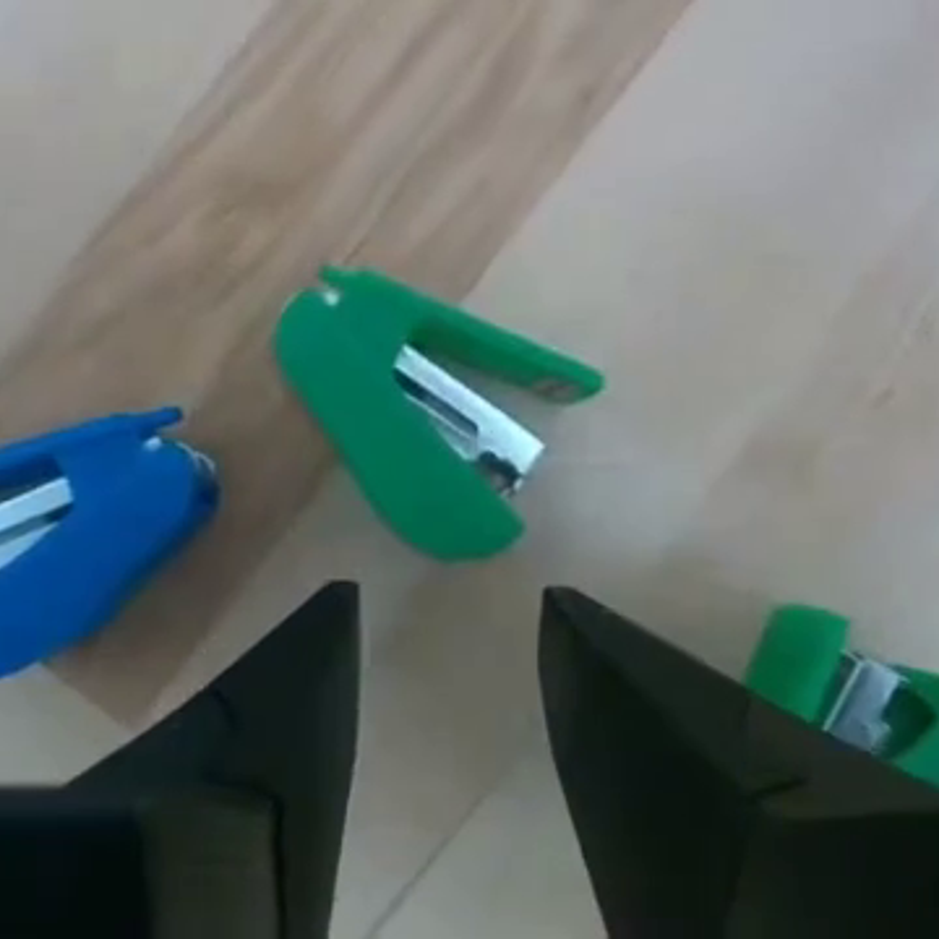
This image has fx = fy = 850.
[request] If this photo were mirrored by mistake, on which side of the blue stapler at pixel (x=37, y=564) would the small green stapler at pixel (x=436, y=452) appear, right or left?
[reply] left
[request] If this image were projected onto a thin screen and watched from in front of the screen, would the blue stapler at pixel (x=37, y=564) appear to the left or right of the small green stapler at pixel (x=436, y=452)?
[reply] left
